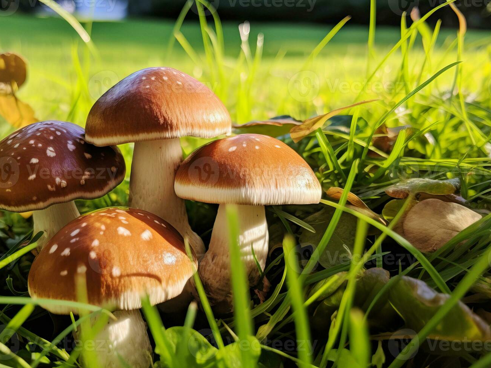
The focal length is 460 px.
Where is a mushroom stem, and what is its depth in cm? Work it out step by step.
Location: (161, 185)
Endpoints: (143, 142), (199, 259)
Apparent size = √((199 - 143)² + (259 - 142)²) = 130 px
Physical size ≈ 7.7 cm
Depth = focal length · physical size / apparent size = 460 · 7.7 / 130 = 27.2 cm
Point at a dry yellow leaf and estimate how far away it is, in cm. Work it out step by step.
Location: (317, 122)
Endpoints: (290, 135), (377, 100)
Apparent size = √((377 - 290)² + (135 - 100)²) = 94 px
Physical size ≈ 5.3 cm
Depth = focal length · physical size / apparent size = 460 · 5.3 / 94 = 25.9 cm
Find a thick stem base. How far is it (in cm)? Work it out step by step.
Location: (222, 253)
Endpoints: (211, 303), (256, 206)
Apparent size = √((256 - 211)² + (303 - 206)²) = 107 px
Physical size ≈ 5.7 cm
Depth = focal length · physical size / apparent size = 460 · 5.7 / 107 = 24.5 cm
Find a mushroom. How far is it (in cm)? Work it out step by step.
Location: (157, 134)
Endpoints: (149, 68), (199, 256)
Apparent size = √((199 - 149)² + (256 - 68)²) = 195 px
Physical size ≈ 10.2 cm
Depth = focal length · physical size / apparent size = 460 · 10.2 / 195 = 24.1 cm
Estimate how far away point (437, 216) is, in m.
0.214
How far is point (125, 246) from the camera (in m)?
0.196
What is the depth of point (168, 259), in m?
0.200
